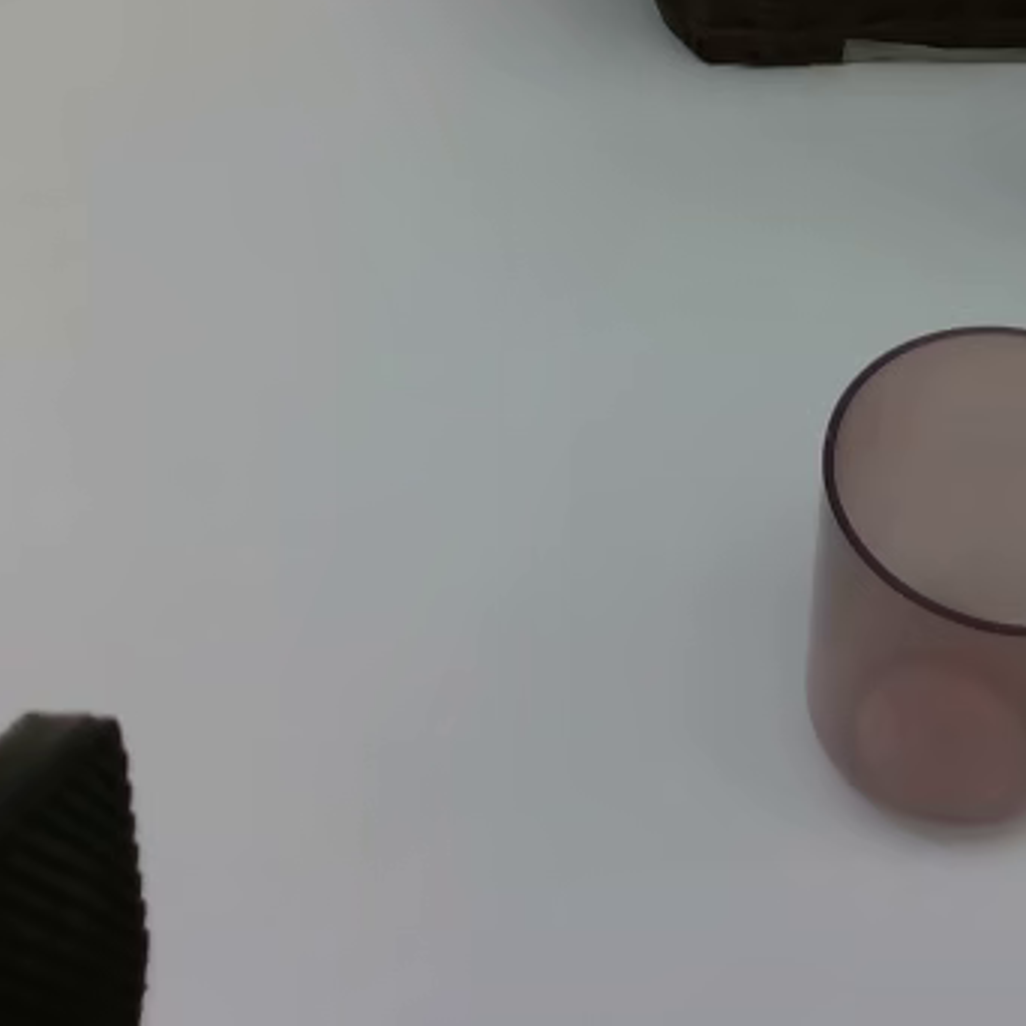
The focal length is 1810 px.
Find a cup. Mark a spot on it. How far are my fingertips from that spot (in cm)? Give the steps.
Where the fingertips would meet: at (729, 761), depth: about 12.4 cm
Cup: at (1012, 487), depth: about 37.9 cm
Forward = object depth - fingertip depth = 37.9 - 12.4 = 25.5 cm
Right of the fingertips: about 6.6 cm
Down from the fingertips: about 0.5 cm
Total distance = sqrt(forward^2 + right^2 + down^2) = sqrt(25.5^2 + 6.6^2 + 0.5^2) = 26.3 cm
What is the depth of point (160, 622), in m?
0.41
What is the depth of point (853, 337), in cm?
46.9
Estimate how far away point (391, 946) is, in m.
0.36
